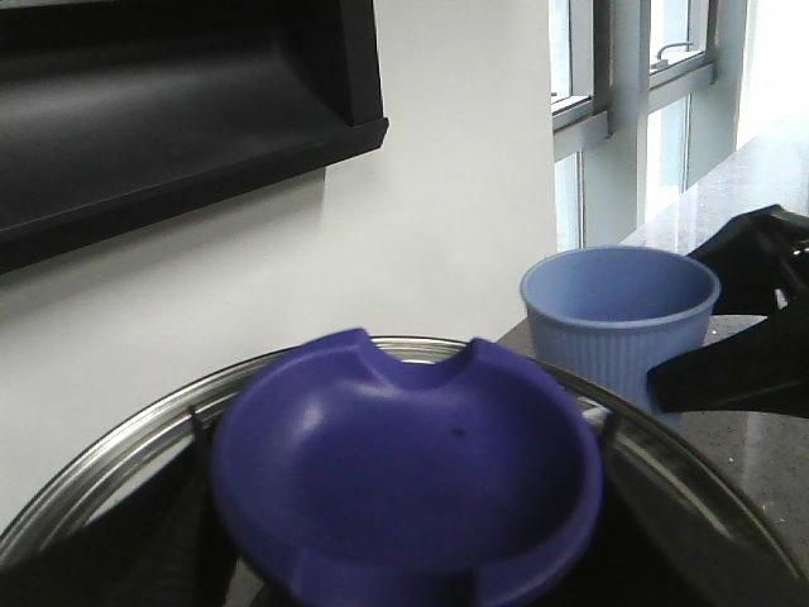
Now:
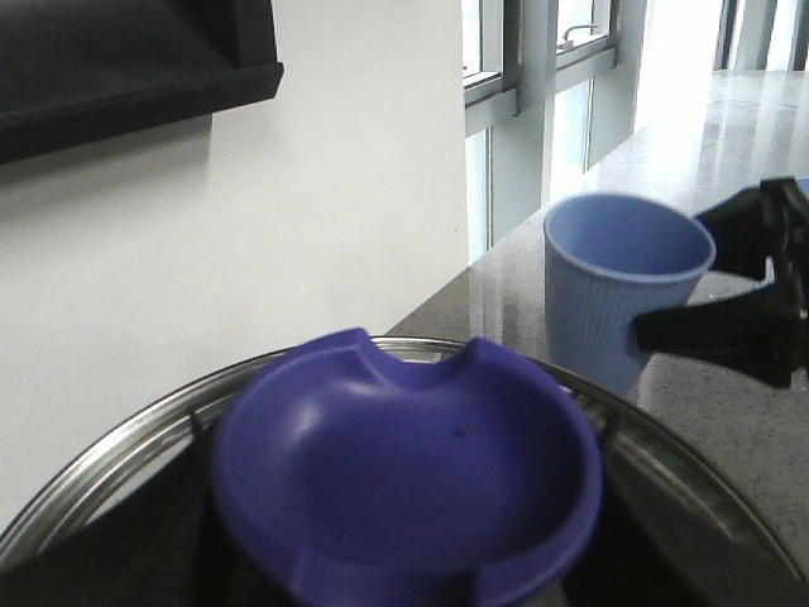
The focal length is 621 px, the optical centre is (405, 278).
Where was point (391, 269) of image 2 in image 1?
[483, 295]
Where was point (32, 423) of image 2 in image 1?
hidden
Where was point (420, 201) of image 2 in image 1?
[510, 230]
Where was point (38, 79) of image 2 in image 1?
[198, 147]
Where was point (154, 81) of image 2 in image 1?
[285, 142]
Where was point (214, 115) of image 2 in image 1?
[327, 167]
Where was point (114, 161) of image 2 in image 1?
[248, 207]
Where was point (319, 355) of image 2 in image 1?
moved
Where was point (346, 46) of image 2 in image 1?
[442, 93]
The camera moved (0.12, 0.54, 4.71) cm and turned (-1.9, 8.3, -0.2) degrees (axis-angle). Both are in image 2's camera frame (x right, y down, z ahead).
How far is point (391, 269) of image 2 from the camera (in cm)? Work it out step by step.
Match in image 1: (483, 295)
Lens distortion: small
With the camera's turn undone = (483, 295) rotated by (1.9, -8.3, 0.2) degrees = (393, 274)
Disparity in y = 274 - 269 = 5 px, too small to triangulate
Depth ≈ 70.4 cm
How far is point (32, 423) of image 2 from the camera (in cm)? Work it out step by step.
Match in image 1: hidden, so can't triangulate
Depth ≈ 39.4 cm
